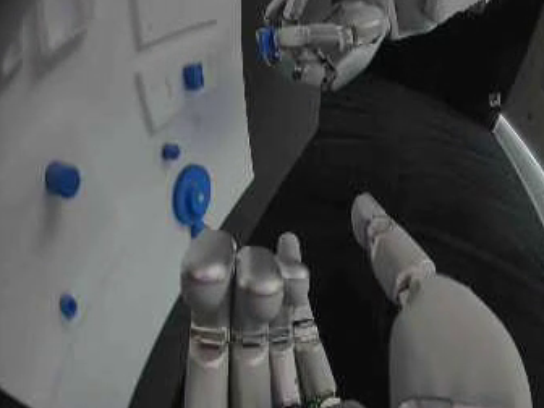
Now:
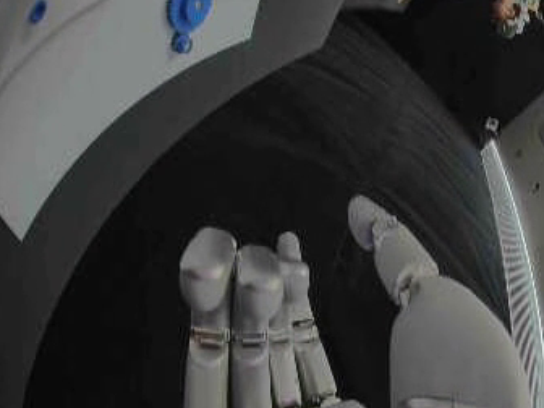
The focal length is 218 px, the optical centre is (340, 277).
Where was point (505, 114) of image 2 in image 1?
[504, 83]
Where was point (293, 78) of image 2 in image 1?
[300, 159]
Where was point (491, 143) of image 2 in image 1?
[500, 118]
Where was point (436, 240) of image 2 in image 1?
[475, 252]
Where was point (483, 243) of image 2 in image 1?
[522, 227]
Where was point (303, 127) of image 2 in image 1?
[322, 203]
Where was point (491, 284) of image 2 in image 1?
[539, 263]
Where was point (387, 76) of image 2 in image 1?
[384, 109]
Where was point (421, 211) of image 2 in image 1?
[453, 230]
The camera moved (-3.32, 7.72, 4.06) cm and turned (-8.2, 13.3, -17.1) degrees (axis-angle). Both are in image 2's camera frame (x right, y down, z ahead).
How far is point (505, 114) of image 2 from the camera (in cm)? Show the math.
In image 1: (504, 83)
Lens distortion: too large to triangulate
Estimated depth ~ 196.4 cm
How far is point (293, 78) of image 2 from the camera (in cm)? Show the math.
In image 1: (300, 159)
Lens distortion: too large to triangulate
Estimated depth ~ 96.4 cm
